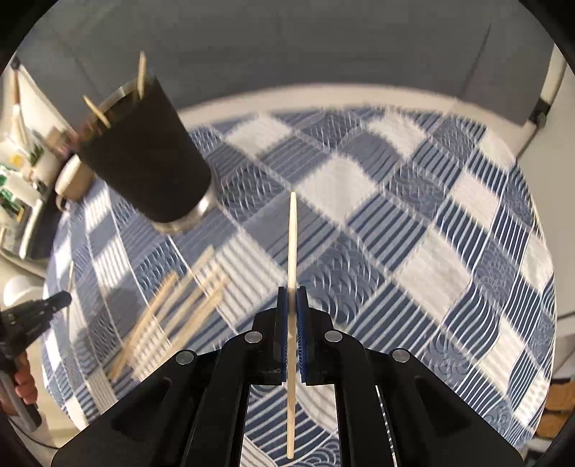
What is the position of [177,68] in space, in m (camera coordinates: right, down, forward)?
(-0.194, -0.304, 0.268)

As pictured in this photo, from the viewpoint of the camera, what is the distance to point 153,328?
0.208 m

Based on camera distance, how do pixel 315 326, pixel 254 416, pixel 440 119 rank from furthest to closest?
pixel 440 119 > pixel 254 416 > pixel 315 326

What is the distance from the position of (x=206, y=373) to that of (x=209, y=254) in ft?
0.599

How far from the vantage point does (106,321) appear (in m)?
0.218

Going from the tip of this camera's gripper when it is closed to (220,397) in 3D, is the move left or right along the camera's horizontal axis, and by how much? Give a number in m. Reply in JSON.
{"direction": "left", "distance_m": 0.020}

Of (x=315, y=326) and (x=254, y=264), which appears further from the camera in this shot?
(x=254, y=264)

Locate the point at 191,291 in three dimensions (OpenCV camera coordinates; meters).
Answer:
(-0.104, 0.057, 0.221)

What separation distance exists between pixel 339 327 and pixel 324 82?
381mm

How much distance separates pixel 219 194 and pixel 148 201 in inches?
3.63

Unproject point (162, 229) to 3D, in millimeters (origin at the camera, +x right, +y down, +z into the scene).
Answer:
(-158, -13, 251)

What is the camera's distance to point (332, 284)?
0.204 meters

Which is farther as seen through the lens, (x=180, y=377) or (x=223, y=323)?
(x=223, y=323)

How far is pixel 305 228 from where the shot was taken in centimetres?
23.0

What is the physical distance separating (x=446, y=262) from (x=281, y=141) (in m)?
0.259

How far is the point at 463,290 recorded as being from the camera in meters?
0.176

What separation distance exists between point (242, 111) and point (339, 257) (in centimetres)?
30.1

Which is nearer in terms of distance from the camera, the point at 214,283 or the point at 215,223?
the point at 214,283

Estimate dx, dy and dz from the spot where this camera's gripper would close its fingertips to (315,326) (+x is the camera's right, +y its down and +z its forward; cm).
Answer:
(1.1, 0.0, -4.2)

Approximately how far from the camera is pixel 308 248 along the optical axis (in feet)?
0.726

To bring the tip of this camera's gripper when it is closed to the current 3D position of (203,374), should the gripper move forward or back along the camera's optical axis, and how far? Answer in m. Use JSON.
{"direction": "back", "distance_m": 0.066}

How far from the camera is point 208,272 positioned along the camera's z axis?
8.92 inches

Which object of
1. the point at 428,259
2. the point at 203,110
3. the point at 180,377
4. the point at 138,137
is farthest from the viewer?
the point at 203,110

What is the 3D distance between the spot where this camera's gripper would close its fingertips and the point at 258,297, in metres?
0.087

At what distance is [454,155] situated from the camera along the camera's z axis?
0.783ft

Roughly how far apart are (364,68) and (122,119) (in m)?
0.365

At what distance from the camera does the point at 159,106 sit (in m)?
0.145
